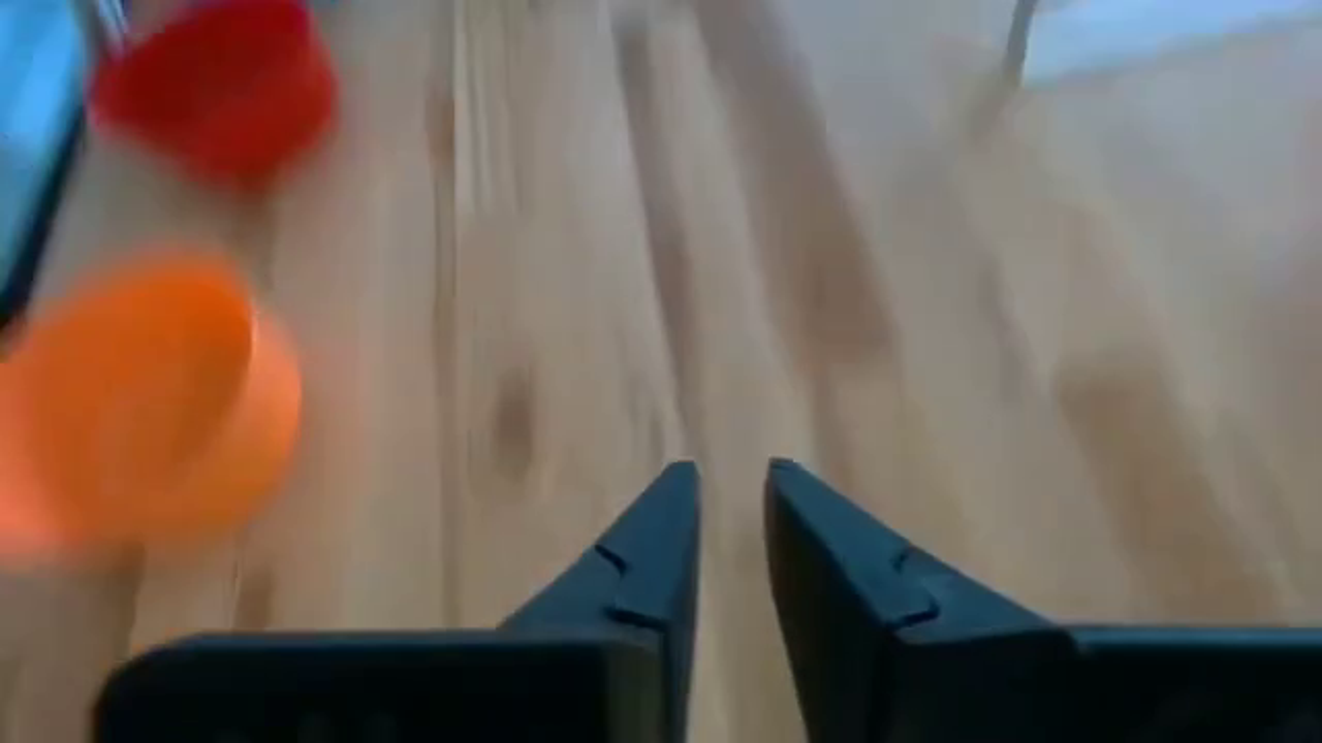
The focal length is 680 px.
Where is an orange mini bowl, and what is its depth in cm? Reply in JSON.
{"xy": [149, 374], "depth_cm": 29.5}
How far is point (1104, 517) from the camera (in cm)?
21.2
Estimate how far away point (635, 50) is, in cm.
34.6
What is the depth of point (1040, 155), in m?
0.276
